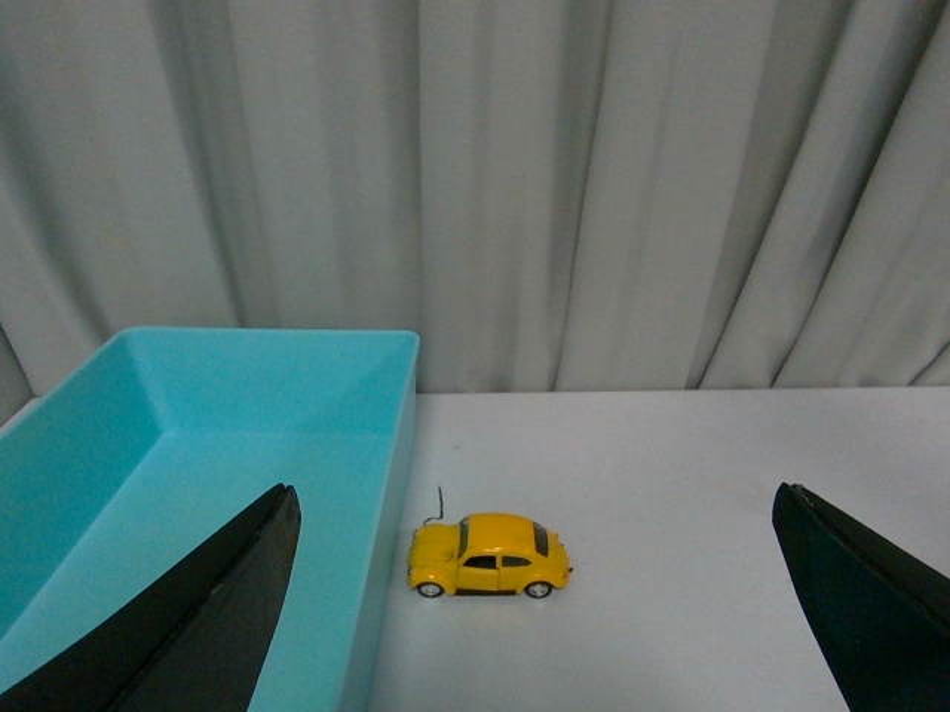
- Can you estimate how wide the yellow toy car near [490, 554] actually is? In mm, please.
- Approx. 50 millimetres.
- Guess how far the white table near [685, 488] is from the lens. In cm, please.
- Approx. 46.9 centimetres.
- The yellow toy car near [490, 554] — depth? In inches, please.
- Approx. 14.3 inches.
